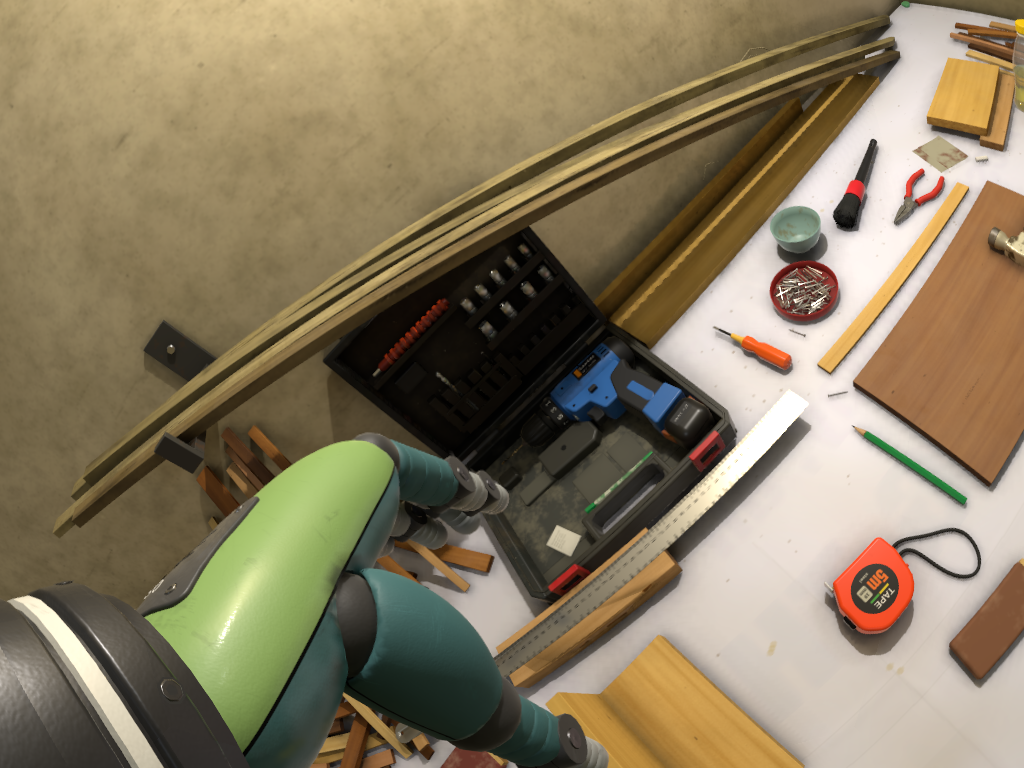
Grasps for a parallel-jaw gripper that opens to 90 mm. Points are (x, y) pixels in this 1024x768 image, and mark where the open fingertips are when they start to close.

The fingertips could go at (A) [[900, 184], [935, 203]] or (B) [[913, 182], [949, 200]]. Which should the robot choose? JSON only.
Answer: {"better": "A", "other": "finger_hits_object"}

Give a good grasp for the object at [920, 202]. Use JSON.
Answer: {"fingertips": [[898, 188], [928, 207]]}

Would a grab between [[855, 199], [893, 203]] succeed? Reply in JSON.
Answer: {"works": false, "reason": "finger_hits_object"}

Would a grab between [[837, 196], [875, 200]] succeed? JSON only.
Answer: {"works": true}

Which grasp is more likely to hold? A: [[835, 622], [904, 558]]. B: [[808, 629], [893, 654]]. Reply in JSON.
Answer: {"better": "A", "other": "slips"}

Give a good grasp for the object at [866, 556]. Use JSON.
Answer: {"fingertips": [[830, 578], [912, 607]]}

